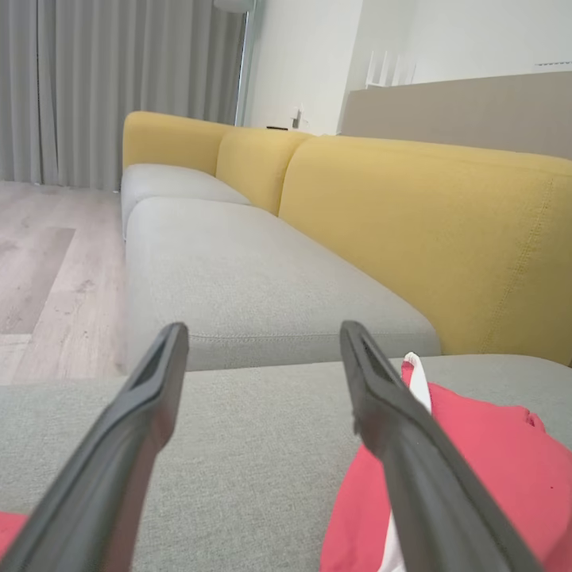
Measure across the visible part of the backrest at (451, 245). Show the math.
Physical span: about 44.4 cm
Opposite edges: (441, 344), (462, 147)
Span in pixels = sqrt((462 - 441)^2 + (344 - 147)^2) = 198 px
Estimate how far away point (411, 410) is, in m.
0.075
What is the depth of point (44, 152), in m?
3.056
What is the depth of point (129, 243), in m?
1.154
